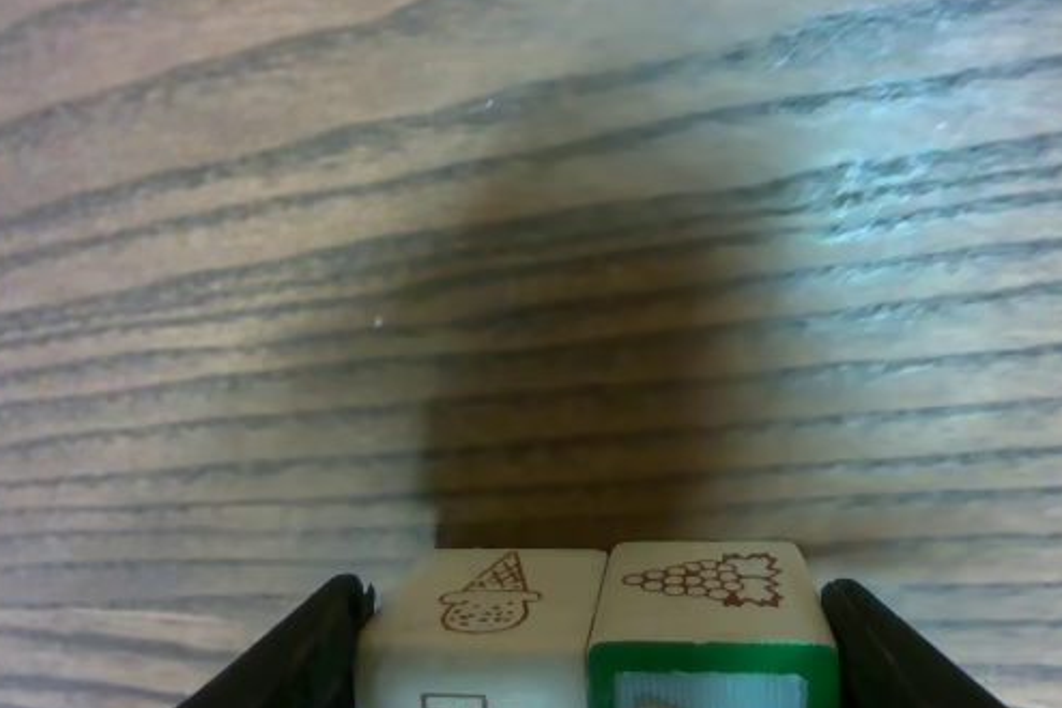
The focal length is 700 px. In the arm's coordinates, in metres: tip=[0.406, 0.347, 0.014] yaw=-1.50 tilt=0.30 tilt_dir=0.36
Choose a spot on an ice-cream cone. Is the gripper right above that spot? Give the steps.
Ice-cream cone: at (486, 597)
Going straight down, the gripper lands at: (615, 617)
Error right in the image ~ -0.019 m
Error up in the image ~ 0.001 m
Image right, in the arm's axes = (cos(yaw), sin(yaw)) = (cos(-1.50), sin(-1.50)) = (0.071, -0.997)
Image up, in the arm's axes = (-sin(yaw), cos(yaw)) = (0.997, 0.071)
Move = error right * image right + error up * image up = -0.019 * (0.071, -0.997) + 0.001 * (0.997, 0.071) = (0.000, 0.019) m
New position = tip + move = (0.406, 0.347) + (0.000, 0.019) = (0.406, 0.366) m
Distance to move = sqrt(0.000**2 + 0.019**2) = 0.019 m
Lined up (within 0.02 m)? 0.019 < 0.02, so yes
